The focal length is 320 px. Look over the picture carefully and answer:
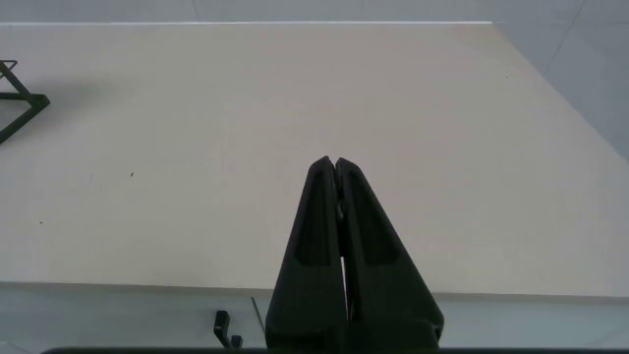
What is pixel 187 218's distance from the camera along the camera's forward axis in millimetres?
328

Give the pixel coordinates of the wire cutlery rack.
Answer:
(20, 98)

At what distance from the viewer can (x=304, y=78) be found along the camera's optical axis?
1.623 feet

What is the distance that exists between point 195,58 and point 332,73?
9.23 inches

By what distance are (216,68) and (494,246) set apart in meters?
0.459

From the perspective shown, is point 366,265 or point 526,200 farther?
point 526,200

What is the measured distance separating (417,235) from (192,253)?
0.707 ft

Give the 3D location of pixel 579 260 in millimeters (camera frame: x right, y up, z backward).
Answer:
(245, -74, -289)

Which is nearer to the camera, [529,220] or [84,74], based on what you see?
[529,220]

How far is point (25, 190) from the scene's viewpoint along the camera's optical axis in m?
0.357

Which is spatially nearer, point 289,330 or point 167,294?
point 289,330

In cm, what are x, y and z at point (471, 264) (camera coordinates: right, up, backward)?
(14.5, -7.8, -28.9)

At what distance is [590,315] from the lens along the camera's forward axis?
288mm

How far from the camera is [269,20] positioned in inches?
25.17

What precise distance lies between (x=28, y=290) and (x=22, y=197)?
119mm

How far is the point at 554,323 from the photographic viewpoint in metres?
0.301

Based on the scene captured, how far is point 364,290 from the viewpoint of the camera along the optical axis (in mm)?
69

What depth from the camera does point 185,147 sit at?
0.395 m
